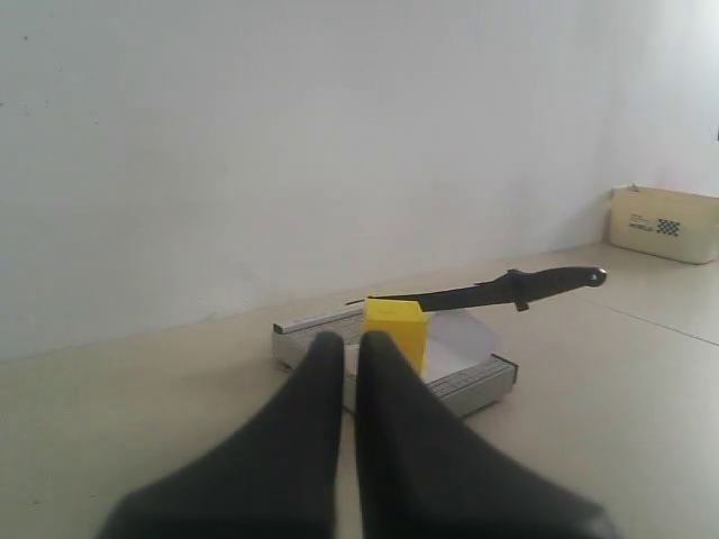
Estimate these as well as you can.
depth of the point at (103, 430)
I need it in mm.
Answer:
509 mm
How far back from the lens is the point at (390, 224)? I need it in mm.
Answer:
930 mm
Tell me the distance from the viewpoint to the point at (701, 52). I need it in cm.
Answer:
147.8 cm
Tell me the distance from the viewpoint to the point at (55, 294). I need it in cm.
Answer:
62.9 cm
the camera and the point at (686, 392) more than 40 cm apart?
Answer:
Yes
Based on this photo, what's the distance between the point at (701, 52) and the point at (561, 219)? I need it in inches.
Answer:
27.2 in
